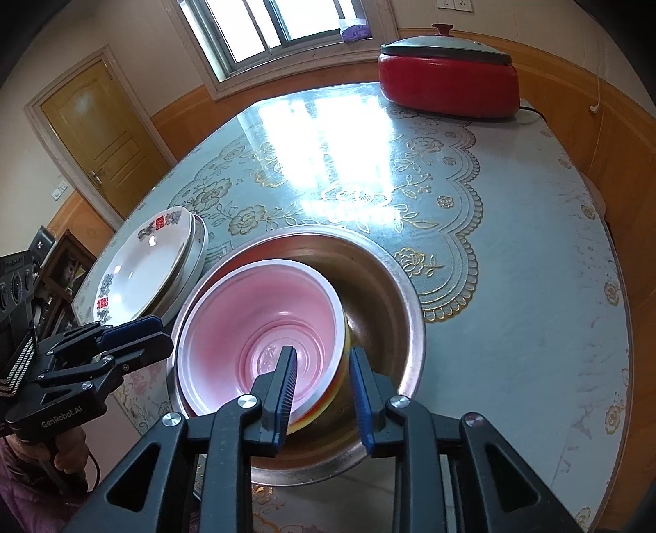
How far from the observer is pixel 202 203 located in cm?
39.2

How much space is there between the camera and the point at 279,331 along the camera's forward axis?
0.182m

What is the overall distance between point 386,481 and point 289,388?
11.0cm

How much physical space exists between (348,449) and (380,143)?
1.305 feet

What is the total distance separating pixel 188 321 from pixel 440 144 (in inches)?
15.78

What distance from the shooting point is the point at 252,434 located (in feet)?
0.218

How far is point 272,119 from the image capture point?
56.8cm

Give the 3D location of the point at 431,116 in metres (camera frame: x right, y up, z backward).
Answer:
(0.213, 0.331, -0.376)

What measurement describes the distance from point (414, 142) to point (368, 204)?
169mm

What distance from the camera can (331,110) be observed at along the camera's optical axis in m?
0.492

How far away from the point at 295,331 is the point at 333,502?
0.431 ft

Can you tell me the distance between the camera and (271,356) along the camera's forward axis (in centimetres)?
17.4

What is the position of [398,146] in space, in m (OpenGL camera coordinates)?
(0.116, 0.212, -0.330)

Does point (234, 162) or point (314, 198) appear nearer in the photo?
point (314, 198)

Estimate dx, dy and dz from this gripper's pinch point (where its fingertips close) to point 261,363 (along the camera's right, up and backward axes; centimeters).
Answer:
(-4.6, -2.0, -4.5)

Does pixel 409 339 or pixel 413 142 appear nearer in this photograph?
pixel 409 339

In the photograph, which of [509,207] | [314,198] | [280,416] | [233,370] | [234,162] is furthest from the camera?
[234,162]

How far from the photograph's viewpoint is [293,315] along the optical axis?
0.583ft

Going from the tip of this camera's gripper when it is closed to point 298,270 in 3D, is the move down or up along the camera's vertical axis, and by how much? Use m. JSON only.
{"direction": "up", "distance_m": 0.046}

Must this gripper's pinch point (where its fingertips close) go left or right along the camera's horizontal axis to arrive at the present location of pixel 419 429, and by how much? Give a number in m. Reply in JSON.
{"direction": "right", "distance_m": 0.028}

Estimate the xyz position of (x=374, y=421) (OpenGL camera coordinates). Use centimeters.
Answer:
(1.7, -4.4, -7.2)

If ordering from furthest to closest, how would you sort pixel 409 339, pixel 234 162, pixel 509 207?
pixel 234 162 > pixel 509 207 > pixel 409 339

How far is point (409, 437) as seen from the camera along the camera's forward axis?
0.197 feet

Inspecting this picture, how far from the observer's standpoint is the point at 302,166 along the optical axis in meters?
0.363

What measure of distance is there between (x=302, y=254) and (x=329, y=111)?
0.492 m

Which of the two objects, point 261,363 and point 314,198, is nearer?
point 261,363

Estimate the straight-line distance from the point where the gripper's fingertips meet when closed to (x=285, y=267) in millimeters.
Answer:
66
